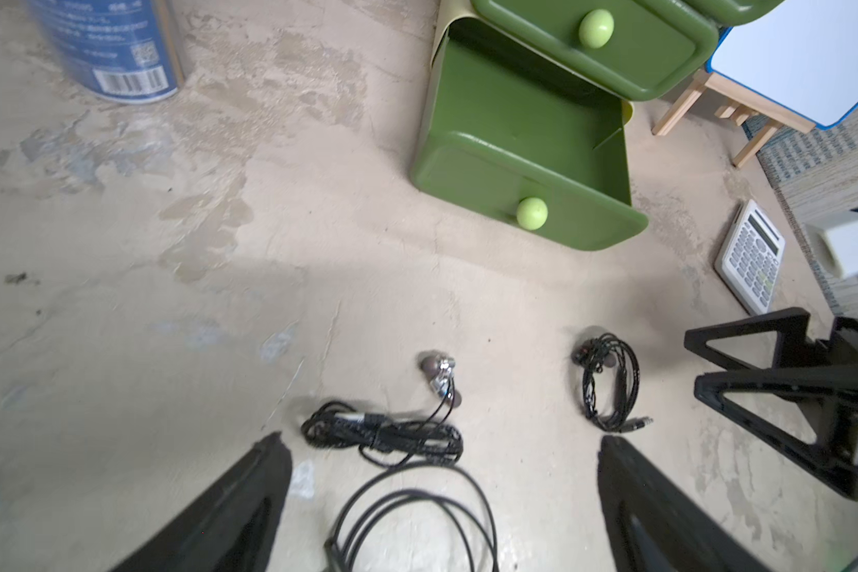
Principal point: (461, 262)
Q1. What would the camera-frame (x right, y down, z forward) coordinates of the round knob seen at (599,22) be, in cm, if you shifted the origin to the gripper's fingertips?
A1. [10.5, -20.4, 14.6]

